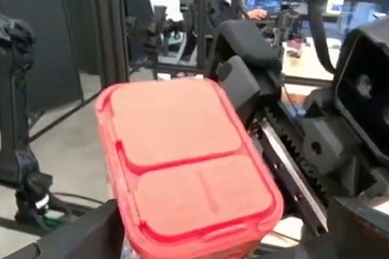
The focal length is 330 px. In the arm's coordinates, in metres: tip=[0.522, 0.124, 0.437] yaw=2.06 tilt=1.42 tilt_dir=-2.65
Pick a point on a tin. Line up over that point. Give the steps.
Tin: pixel (184, 183)
Where the gripper would land: (234, 217)
Error right in the picture: about -0.015 m
Error up in the picture: about -0.013 m (as if seen from straight overhead; perspective puts the point's pixel above the landing spot)
Picture right, in the arm's axes = (cos(yaw), sin(yaw)) = (cos(2.06), sin(2.06)) = (-0.470, 0.883)
Picture up, in the arm's axes = (-sin(yaw), cos(yaw)) = (-0.883, -0.470)
Move = error right * picture right + error up * picture up = -0.015 * (-0.470, 0.883) + (-0.013) * (-0.883, -0.470) = (0.019, -0.007) m
Target = tip + move = (0.522, 0.124) + (0.019, -0.007) = (0.541, 0.117) m
Length of the move = sqrt(0.019^2 + (-0.007)^2) = 0.02025 m
Lined up already (within 0.02 m)? 0.02025 >= 0.02, so no
